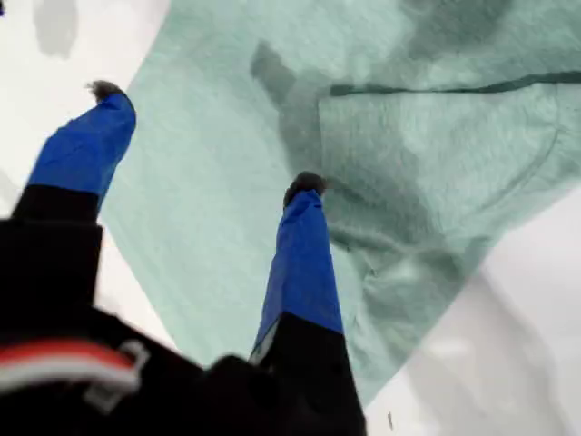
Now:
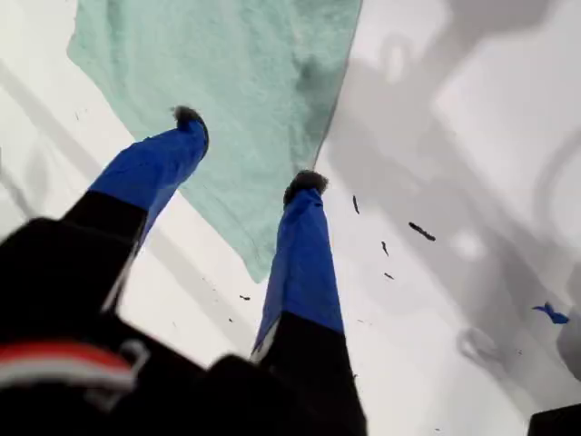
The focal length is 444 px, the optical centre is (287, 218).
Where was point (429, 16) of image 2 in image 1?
[463, 310]
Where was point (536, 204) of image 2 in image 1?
out of view
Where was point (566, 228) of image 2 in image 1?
out of view
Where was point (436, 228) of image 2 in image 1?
out of view
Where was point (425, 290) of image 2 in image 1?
out of view
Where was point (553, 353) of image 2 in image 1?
out of view
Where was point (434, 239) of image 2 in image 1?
out of view
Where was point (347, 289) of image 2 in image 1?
out of view
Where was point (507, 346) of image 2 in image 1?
out of view
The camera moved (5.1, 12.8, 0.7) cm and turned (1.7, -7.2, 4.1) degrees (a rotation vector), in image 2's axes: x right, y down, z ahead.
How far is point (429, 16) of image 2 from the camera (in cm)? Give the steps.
Match in image 1: (463, 310)
Lens distortion: small
With the camera's turn undone = (463, 310) rotated by (-1.7, 7.2, -4.1) degrees = (540, 314)
Parallax in y = 314 - 16 = 298 px
Pixels from centre = 314 - 218 = 96 px
Depth = (focal length * move down - pixels from centre * move ahead) / parallax = (444 * 12.8 - 96 * 0.7) / 298 = (5683.2 - 67.2) / 298 = 5616 / 298 = 18.8 cm
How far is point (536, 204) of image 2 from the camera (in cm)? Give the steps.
Match in image 1: out of view, so can't triangulate
Estimated depth ~ 19.0 cm
